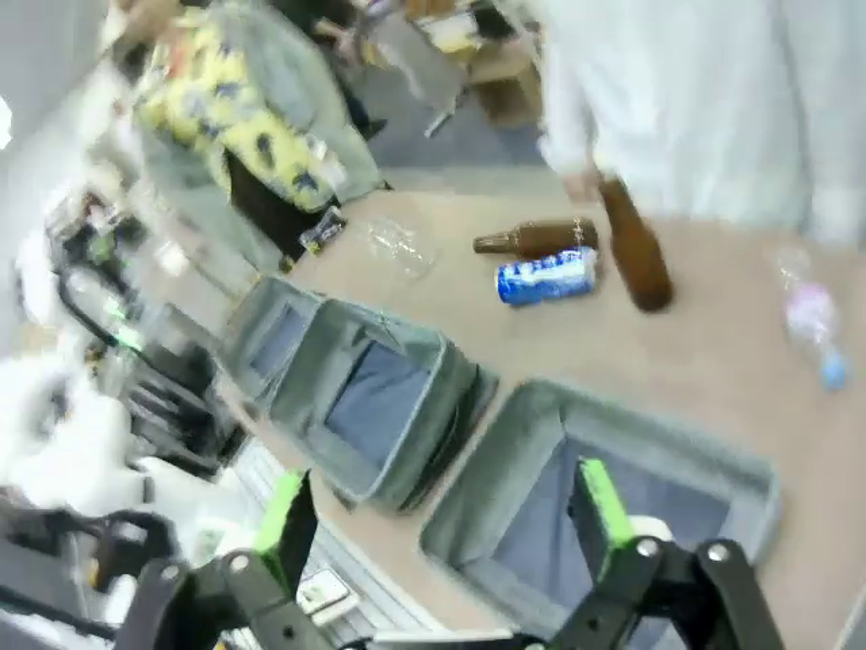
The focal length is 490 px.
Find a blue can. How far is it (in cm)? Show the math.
Location: (563, 274)
Edges: (544, 258), (553, 298)
Size in pixels = √((553 - 544)² + (298 - 258)²) = 41 px
Actual size ≈ 5.3 cm
Depth = focal length × actual size / size in pixels = 490 × 5.3 / 41 = 63.3 cm
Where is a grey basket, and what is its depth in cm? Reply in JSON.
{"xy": [380, 400], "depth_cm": 71.2}
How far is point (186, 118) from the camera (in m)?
1.024
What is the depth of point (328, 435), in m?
0.729
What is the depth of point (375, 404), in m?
0.714
